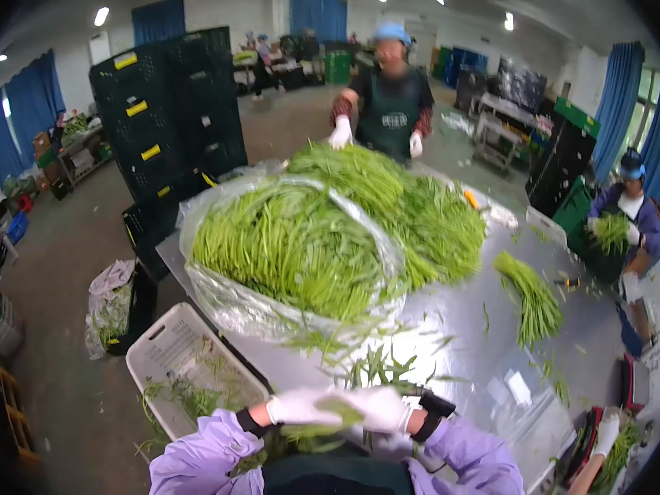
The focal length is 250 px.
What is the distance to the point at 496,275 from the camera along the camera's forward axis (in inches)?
32.17

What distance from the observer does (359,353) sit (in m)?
0.658

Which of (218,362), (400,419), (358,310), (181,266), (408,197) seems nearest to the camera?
(400,419)

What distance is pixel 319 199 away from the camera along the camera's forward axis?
2.395 feet

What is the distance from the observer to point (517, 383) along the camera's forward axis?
54.2 centimetres

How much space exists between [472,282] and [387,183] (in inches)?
19.13

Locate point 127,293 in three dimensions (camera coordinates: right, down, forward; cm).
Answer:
(-133.9, 31.1, 126.8)

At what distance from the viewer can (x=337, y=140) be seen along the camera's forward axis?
103.3 cm

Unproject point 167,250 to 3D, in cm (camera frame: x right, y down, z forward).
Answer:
(-65.1, 1.4, 86.4)

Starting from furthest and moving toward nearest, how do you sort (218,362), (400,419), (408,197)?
(218,362) → (408,197) → (400,419)

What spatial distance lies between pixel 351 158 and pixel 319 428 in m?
0.896

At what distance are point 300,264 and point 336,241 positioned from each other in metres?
0.119

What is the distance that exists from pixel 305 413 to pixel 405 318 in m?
0.467

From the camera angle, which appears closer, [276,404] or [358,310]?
[276,404]

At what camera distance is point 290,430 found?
1.251 feet

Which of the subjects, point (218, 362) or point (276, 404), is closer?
point (276, 404)

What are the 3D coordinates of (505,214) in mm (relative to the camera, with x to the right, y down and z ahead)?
(879, -160, 1039)

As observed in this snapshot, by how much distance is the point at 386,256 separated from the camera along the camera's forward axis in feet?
2.563

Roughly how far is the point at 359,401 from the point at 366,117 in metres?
1.435

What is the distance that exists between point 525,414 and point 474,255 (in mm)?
604

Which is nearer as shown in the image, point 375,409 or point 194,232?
point 375,409

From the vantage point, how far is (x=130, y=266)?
1405mm

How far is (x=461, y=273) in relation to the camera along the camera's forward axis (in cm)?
81.7
